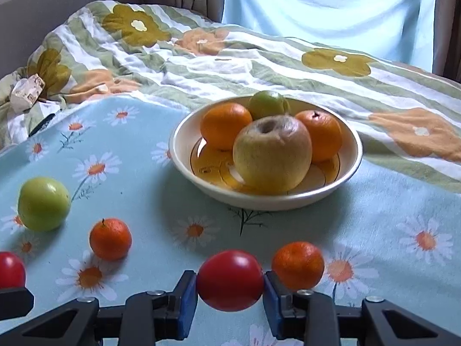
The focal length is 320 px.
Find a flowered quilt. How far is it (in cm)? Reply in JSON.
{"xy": [421, 125], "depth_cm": 73.2}
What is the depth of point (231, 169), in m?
0.336
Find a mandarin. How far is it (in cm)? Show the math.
Pixel: (222, 124)
Edges: (209, 144), (238, 103)
Span in the image = sqrt((238 - 209)^2 + (144 - 103)^2) = 50 px
True span: about 5.6 cm
Distance from the camera = focal length * true span / span in the image = 320 * 5.6 / 50 = 35.8 cm
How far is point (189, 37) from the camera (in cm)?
128.4
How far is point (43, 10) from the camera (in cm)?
108.0
